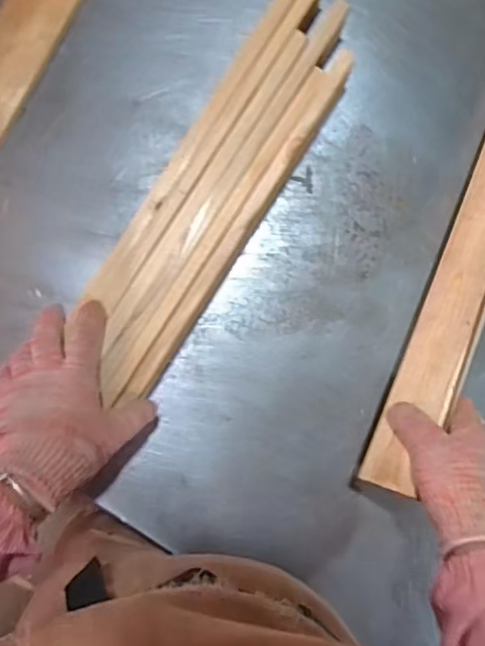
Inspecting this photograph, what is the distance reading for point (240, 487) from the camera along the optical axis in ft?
1.997

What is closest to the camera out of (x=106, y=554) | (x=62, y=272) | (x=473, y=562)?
(x=473, y=562)

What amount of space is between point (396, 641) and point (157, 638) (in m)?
0.426

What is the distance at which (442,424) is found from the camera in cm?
52.8

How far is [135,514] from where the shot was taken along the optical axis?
0.598 meters

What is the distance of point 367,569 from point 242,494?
150mm

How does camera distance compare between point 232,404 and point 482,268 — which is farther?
point 232,404

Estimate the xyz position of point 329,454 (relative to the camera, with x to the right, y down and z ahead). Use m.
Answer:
(0.090, 0.135, 0.618)

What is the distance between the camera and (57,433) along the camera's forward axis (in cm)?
48.4

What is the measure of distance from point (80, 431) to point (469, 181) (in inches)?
17.32

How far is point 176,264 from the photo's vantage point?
0.563m

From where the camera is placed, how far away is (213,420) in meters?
0.612

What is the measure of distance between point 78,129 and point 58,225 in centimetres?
9.4

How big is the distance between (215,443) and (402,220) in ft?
0.988

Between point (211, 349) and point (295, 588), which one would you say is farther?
point (211, 349)

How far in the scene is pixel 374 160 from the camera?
0.640 m

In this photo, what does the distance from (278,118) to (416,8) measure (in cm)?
22.6

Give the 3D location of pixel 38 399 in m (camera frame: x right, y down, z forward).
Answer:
(-0.163, 0.062, 0.506)

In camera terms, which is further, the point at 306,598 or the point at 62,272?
the point at 62,272

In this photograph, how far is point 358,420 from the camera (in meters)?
0.624

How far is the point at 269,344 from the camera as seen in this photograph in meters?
0.621

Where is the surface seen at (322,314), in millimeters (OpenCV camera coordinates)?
(85, -8, 630)

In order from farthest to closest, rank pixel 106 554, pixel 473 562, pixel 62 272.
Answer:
pixel 62 272 → pixel 106 554 → pixel 473 562
